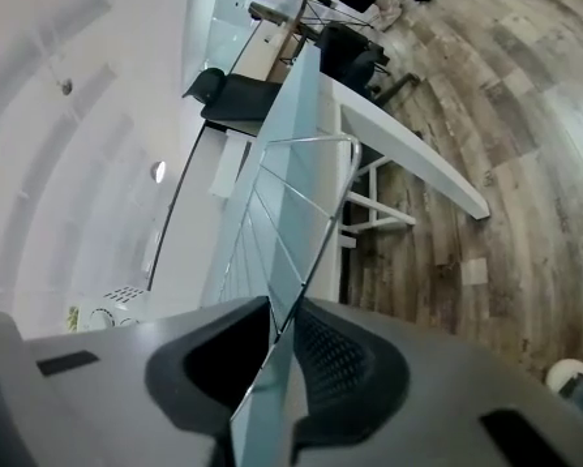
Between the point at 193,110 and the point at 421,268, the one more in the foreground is the point at 421,268.
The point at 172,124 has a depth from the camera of 341.9cm.
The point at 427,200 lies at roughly 76.2cm from the camera.
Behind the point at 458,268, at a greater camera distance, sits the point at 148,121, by 259.8cm.
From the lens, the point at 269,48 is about 115.3cm away.
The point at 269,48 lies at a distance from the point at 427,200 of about 157.6cm.
